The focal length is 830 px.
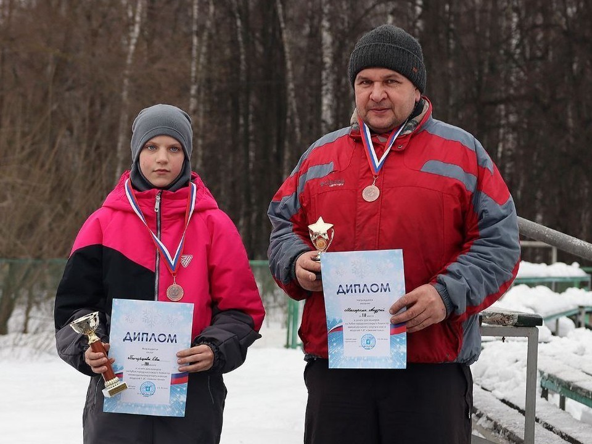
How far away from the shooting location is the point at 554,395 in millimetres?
5922

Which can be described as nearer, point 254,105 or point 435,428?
point 435,428

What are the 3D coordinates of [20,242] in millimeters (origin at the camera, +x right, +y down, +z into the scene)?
(-3488, 253, 10508)

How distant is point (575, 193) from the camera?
21469mm

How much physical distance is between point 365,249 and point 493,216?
0.44m

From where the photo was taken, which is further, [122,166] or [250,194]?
[250,194]

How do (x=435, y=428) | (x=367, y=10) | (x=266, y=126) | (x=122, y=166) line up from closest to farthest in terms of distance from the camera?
(x=435, y=428) < (x=122, y=166) < (x=367, y=10) < (x=266, y=126)

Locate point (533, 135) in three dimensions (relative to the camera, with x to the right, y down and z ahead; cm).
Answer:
(638, -231, 2233)

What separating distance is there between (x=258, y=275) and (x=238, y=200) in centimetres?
1444

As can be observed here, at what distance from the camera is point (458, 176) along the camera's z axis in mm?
2795

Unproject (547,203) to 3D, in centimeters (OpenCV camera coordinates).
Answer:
(663, -48, 2188)

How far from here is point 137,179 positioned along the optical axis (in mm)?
3199

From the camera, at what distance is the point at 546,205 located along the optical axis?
21859 mm

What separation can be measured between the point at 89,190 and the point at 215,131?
12.2 m

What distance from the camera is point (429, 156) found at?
9.33 ft

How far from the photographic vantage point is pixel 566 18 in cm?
2142

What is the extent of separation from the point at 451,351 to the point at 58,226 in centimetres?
906

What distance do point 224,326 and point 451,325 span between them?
2.69 feet

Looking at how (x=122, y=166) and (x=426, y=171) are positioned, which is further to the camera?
(x=122, y=166)

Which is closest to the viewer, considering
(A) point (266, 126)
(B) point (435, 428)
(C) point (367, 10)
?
(B) point (435, 428)

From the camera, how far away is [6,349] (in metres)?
9.53

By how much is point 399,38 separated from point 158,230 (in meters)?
1.13

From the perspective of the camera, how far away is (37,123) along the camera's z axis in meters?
11.8
